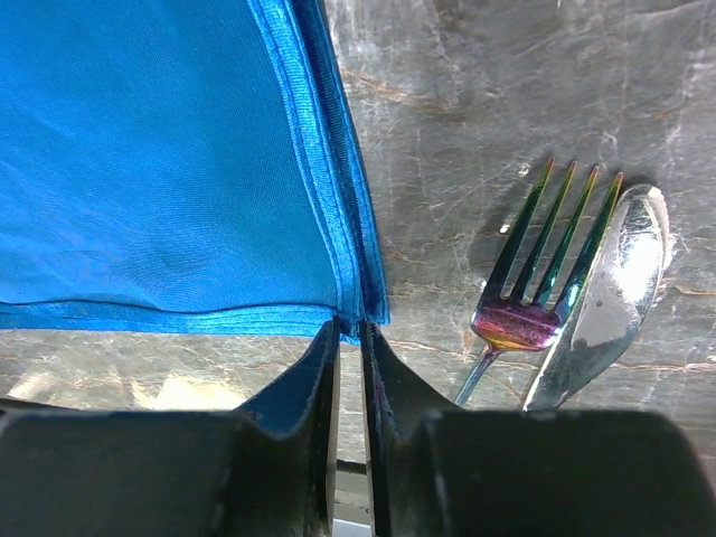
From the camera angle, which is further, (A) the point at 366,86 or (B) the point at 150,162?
(B) the point at 150,162

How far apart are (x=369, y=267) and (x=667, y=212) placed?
0.081 m

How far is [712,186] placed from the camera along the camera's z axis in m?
0.100

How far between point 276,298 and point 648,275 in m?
0.119

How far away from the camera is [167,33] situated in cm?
9.8

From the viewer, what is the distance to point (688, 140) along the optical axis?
0.094 metres

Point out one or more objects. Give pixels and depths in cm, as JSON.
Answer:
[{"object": "knife", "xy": [611, 292], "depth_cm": 12.8}, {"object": "fork", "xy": [518, 322], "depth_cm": 12.5}]

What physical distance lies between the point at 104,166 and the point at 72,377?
20.1 centimetres

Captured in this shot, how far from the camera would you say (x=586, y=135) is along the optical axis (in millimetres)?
97

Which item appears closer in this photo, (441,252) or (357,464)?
(441,252)

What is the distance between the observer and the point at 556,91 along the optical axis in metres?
0.092

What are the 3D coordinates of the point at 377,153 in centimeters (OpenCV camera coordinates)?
(0.6, -3.0, 11.2)

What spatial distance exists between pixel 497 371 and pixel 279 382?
0.352ft

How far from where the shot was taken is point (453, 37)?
0.088 meters

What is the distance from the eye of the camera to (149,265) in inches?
6.61

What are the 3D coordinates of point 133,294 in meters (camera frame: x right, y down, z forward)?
(-0.095, 0.011, 0.186)

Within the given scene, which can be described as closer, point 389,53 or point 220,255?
point 389,53

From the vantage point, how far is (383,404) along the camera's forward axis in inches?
3.32
